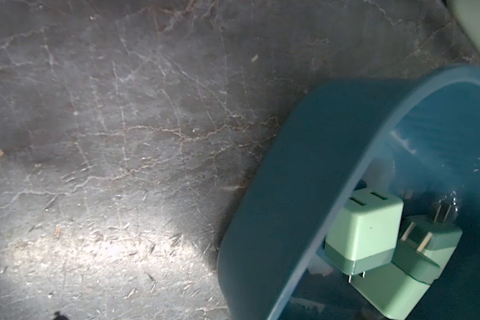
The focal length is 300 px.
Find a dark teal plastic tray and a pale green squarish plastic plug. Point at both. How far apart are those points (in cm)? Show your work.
Dark teal plastic tray: at (435, 138), depth ≈ 19.0 cm
Pale green squarish plastic plug: at (361, 237), depth ≈ 18.3 cm
Gap across the image ≈ 7.7 cm
Depth gap = 19.0 − 18.3 = 0.7 cm
Straight-line distance = √(gap across the image² + depth gap²) = √(7.7² + 0.7²) = 7.7 cm
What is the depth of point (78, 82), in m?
0.119
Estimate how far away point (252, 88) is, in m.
0.150
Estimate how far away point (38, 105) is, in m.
0.116
